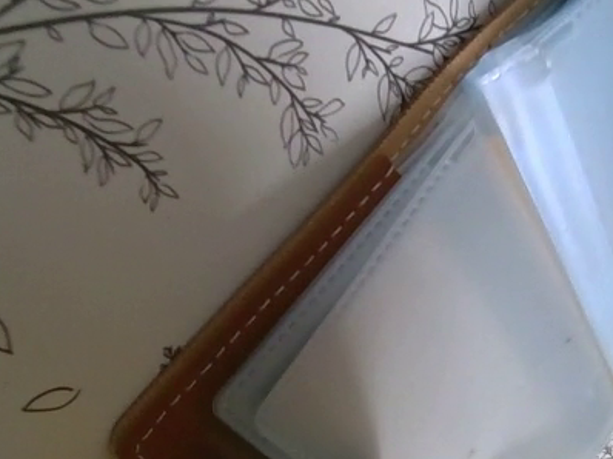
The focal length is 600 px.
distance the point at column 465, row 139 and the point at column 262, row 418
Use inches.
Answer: 2.2
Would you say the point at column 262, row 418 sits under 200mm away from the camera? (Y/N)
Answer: Y
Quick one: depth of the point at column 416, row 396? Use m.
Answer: 0.110
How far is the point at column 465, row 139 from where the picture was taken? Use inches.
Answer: 4.0
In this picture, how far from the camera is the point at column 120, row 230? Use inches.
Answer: 2.9
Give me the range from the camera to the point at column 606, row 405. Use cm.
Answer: 16.0
